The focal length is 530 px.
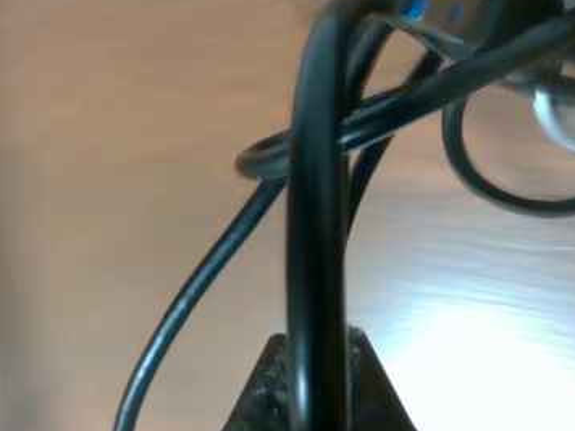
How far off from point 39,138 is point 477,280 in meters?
0.32

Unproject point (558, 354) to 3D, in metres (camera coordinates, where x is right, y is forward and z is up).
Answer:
(0.098, 0.188, -0.050)

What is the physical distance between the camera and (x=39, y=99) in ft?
1.23

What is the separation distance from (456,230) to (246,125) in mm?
117

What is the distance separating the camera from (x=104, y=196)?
339 millimetres

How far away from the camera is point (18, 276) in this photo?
1.358 feet

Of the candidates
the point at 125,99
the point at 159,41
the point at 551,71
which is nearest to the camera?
the point at 551,71

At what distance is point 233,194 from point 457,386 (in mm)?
140

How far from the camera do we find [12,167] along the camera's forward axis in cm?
40.6

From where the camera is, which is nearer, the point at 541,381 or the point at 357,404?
the point at 357,404

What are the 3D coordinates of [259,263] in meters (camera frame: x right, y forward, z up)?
(-0.014, 0.267, -0.024)

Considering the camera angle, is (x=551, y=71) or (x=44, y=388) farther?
(x=44, y=388)

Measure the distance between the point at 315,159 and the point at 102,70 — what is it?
0.29m

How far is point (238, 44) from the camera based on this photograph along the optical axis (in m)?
0.26

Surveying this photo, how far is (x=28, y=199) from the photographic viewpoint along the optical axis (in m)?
0.40

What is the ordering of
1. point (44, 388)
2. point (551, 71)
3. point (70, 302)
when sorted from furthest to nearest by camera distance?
point (44, 388) > point (70, 302) > point (551, 71)

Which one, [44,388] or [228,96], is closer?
[228,96]

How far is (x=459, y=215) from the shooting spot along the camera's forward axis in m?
0.20

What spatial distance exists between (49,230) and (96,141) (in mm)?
87

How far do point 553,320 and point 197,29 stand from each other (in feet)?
0.71

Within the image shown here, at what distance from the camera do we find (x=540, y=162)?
185 mm

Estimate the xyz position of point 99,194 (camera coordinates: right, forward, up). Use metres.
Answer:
(-0.121, 0.343, 0.014)

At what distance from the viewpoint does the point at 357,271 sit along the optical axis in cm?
23.4
